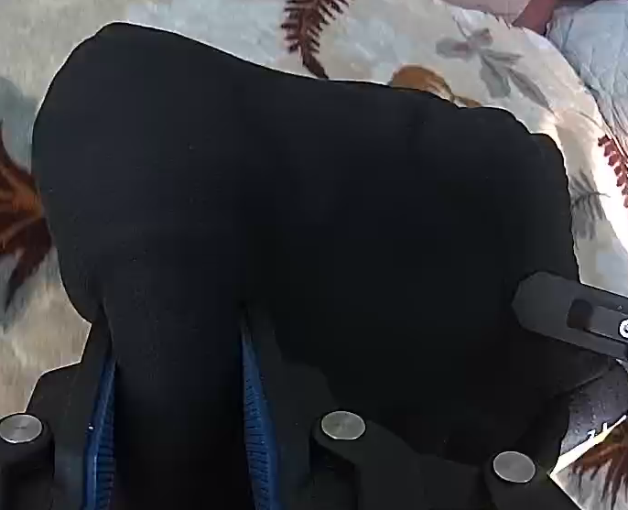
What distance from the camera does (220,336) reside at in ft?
0.353

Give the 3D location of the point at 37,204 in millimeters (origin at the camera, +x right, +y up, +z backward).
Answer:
(-109, 18, -207)

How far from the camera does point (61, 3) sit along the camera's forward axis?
278 mm

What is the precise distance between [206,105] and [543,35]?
74.1 centimetres

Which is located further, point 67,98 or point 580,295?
point 580,295

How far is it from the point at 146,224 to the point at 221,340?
0.027m

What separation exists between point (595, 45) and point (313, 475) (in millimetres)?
731

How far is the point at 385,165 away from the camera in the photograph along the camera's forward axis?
6.08 inches

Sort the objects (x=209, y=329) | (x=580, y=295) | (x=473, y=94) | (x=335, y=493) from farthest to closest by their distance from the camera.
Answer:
1. (x=473, y=94)
2. (x=580, y=295)
3. (x=209, y=329)
4. (x=335, y=493)

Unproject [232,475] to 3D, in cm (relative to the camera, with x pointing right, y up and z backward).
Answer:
(-1.3, -4.2, -10.1)

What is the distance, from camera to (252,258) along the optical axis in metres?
0.121

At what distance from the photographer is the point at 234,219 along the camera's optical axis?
12.0 centimetres

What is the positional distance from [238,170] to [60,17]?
8.59 inches

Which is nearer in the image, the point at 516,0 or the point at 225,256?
the point at 225,256

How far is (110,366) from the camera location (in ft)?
0.323

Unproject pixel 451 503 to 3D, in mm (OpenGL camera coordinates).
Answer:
(22, -36, -77)

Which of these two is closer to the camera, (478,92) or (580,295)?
(580,295)

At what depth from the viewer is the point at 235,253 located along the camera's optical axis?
0.384 feet

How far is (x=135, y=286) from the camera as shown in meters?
0.104

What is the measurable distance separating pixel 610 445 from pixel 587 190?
0.273m

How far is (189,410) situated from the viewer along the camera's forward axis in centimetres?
10.0

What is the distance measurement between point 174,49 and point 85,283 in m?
0.063

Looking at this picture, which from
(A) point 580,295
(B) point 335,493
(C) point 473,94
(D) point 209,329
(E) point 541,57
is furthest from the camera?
(E) point 541,57
